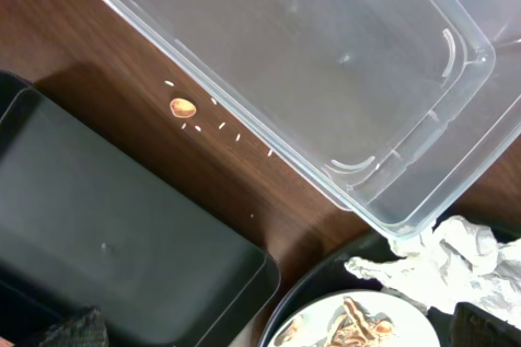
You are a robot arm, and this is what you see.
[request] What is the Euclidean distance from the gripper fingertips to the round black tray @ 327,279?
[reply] around 25.6 centimeters
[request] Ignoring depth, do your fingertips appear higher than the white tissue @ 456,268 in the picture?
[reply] no
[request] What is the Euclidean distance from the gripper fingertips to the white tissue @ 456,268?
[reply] around 27.2 centimeters
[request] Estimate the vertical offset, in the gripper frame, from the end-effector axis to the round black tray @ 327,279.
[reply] down 15.0 centimeters
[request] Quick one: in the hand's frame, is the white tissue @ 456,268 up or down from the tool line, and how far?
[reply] down 12.3 centimeters
